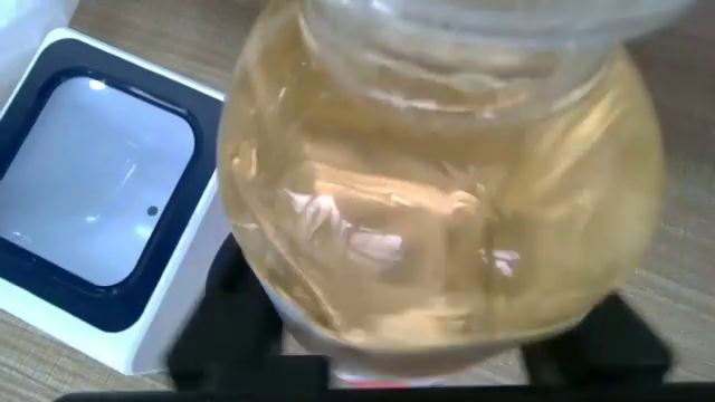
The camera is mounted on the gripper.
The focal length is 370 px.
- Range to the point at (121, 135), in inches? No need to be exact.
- 5 inches
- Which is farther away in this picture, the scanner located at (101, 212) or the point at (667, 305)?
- The point at (667, 305)
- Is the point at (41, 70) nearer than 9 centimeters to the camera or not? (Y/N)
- N
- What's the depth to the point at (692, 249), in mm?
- 163 millimeters
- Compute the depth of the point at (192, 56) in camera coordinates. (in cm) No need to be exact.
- 20 centimeters
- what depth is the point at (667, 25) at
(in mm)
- 203 millimeters
